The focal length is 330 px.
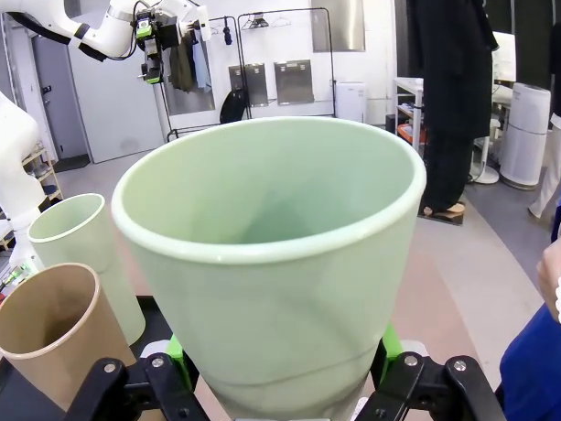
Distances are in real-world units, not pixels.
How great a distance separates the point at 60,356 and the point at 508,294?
5.942 feet

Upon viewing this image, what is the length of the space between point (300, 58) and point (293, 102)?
1.771 ft

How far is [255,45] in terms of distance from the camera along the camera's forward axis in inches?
134.47

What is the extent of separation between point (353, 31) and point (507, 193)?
2.375 meters

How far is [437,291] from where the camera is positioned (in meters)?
0.356

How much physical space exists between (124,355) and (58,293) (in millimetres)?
70

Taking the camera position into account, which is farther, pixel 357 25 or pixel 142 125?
pixel 142 125

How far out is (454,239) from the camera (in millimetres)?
1824

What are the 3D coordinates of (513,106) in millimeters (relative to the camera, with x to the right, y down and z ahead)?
(1840, -838, 2074)

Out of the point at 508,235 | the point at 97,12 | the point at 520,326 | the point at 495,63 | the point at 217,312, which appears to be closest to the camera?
the point at 217,312

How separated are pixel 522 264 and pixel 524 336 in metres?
1.589

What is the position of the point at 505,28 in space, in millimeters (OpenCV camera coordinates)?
(2766, -2269, 2967)

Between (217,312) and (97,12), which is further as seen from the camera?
(97,12)

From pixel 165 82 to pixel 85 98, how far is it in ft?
3.556

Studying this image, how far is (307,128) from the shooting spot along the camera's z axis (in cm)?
12.1

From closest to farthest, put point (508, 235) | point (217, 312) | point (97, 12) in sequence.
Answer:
point (217, 312)
point (508, 235)
point (97, 12)

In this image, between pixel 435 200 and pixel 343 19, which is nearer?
pixel 435 200

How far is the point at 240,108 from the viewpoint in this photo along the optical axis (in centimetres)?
365.4

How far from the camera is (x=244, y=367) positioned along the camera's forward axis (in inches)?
3.11

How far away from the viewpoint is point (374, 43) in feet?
11.014

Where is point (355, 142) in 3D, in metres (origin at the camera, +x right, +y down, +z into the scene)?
(0.026, -0.024, 0.111)

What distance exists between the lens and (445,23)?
1.431 m

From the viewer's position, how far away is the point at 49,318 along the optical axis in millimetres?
198
